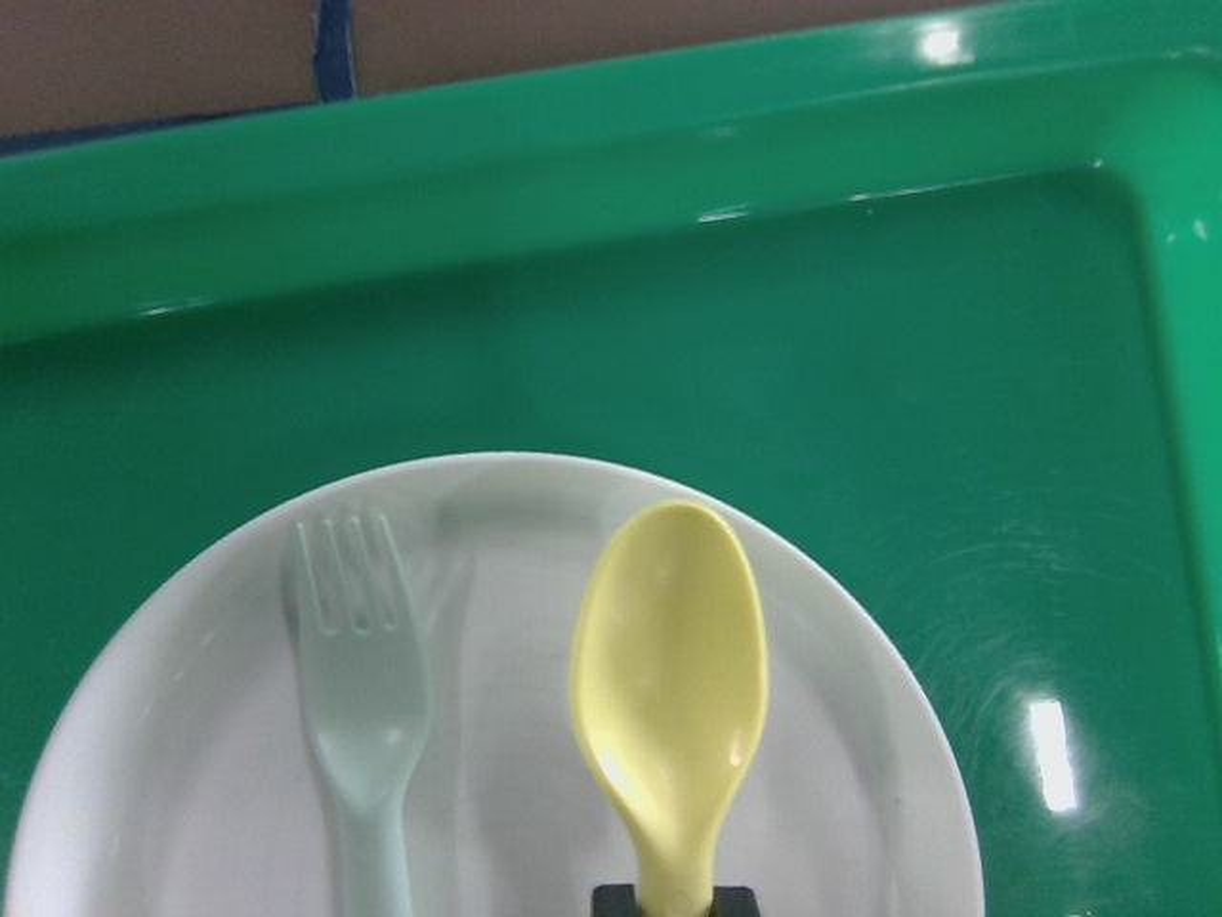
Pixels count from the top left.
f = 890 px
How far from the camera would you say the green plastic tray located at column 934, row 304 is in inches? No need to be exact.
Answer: 8in
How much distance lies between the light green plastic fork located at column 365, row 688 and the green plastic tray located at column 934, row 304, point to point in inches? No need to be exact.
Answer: 6in
